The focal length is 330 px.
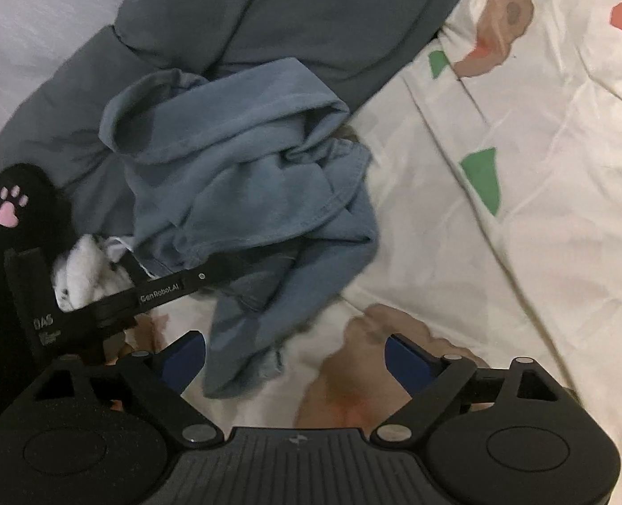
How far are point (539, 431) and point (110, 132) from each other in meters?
0.431

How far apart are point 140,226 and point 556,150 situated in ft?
1.626

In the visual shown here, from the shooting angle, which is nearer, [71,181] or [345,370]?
[345,370]

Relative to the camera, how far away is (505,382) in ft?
0.233

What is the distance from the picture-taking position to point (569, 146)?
190mm

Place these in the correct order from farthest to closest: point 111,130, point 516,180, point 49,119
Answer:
point 49,119
point 111,130
point 516,180

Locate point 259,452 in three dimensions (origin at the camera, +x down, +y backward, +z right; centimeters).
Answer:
(3.6, -5.1, -0.9)

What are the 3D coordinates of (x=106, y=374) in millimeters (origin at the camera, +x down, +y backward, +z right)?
(33, -74, -56)

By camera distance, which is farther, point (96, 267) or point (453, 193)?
point (96, 267)

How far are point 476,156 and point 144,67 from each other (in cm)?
42.5

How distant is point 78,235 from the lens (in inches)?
19.23

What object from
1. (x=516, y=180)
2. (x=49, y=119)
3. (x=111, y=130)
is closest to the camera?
(x=516, y=180)

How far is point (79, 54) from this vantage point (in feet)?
1.201

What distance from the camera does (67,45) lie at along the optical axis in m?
0.385

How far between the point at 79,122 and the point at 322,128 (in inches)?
15.48

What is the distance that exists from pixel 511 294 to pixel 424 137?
0.188 m

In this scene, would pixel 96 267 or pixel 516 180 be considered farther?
pixel 96 267

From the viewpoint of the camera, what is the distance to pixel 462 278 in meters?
0.223

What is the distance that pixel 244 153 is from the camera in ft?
1.089

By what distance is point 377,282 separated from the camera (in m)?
0.275

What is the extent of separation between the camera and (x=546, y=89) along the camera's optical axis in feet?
0.709

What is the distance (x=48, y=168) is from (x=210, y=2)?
0.392 meters

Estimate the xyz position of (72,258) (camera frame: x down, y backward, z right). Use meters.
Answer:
(0.008, -0.459, -0.404)
